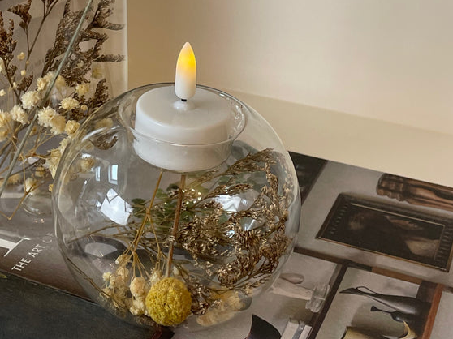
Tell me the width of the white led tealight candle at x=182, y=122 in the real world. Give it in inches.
I'd say 1.5 in.
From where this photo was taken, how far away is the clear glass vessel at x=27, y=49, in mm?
Around 599 mm.
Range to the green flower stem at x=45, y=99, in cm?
Maybe 57.5 cm.
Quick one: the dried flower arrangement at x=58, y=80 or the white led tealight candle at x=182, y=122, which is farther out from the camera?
The dried flower arrangement, I'd say.
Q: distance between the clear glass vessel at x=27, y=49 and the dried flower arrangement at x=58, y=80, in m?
Around 0.032 m, point to point.
